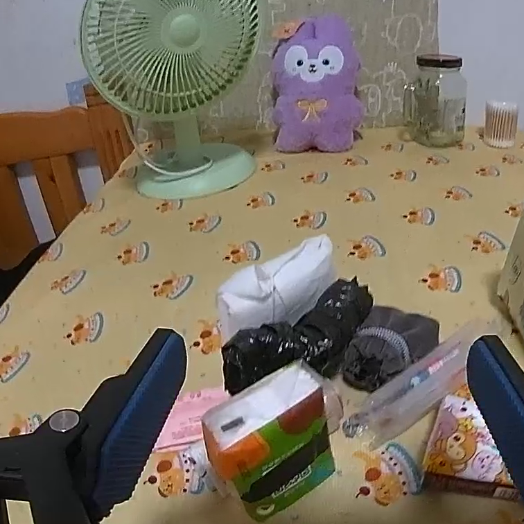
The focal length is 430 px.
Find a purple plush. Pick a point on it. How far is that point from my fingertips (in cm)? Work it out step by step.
Where the fingertips would meet: pixel (322, 332), depth ≈ 13.1 cm
Purple plush: pixel (317, 66), depth ≈ 60.9 cm
Ahead = object depth - fingertip depth = 60.9 - 13.1 = 47.8 cm
Right of the fingertips ≈ -0.9 cm
Down from the fingertips ≈ -26.6 cm
Total distance = √(ahead² + right² + down²) = √(47.8² + (-0.9)² + (-26.6)²) = 54.7 cm
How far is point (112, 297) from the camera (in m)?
0.34
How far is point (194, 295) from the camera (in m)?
0.35
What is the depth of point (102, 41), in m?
0.38
